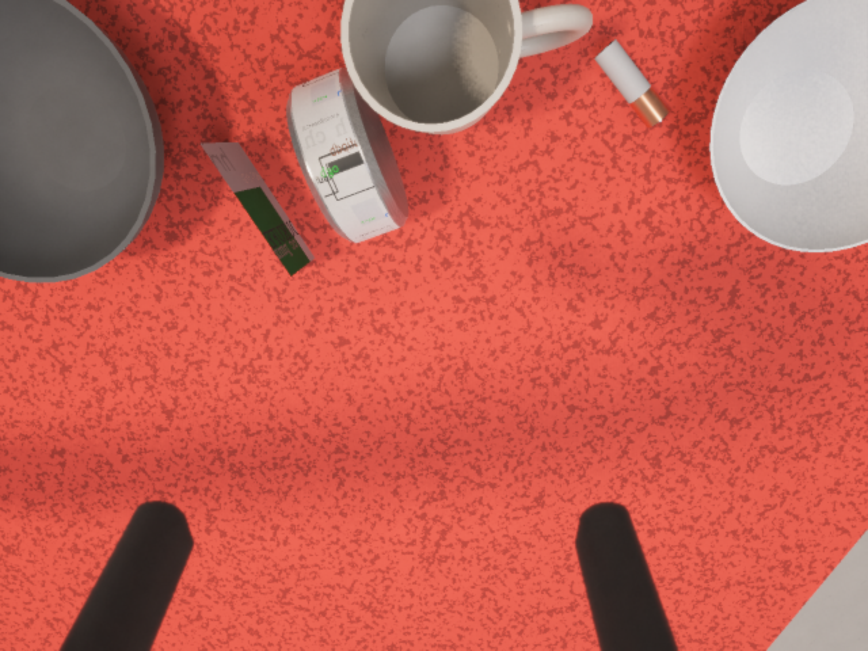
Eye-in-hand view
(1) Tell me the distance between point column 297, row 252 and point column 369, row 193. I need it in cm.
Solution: About 8.9 centimeters
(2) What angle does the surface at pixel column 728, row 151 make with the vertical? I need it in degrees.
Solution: About 41°
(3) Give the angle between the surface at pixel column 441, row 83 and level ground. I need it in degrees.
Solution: About 0°
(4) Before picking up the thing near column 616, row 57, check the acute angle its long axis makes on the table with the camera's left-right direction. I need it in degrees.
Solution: About 48°
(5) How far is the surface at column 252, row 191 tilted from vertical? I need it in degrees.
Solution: About 0°
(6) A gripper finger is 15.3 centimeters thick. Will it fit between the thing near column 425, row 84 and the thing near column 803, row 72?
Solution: No
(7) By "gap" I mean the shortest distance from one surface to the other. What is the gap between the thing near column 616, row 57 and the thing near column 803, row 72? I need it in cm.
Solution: About 2.8 centimeters
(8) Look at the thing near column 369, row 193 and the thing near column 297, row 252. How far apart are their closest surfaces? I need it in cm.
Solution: About 3.7 centimeters
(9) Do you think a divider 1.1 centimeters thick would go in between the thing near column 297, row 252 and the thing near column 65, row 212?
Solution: Yes
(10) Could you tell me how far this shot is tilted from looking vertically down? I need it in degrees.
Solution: About 18°
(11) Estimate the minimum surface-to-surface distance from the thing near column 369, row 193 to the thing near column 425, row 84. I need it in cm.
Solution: About 0.7 centimeters
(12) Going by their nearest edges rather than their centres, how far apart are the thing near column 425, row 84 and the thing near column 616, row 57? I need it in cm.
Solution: About 3.1 centimeters
